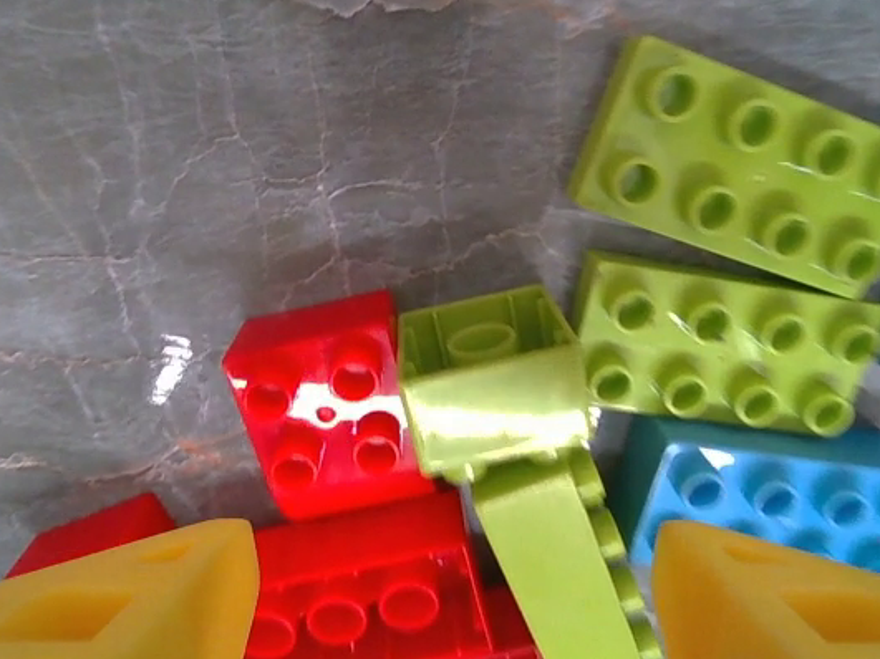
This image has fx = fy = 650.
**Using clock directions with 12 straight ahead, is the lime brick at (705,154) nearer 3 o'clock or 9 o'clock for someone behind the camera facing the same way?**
3 o'clock.

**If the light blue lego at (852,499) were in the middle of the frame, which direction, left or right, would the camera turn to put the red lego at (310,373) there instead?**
Left.

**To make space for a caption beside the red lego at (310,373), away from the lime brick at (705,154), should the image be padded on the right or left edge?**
Left.

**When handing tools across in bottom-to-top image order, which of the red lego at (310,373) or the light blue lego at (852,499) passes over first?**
The light blue lego.

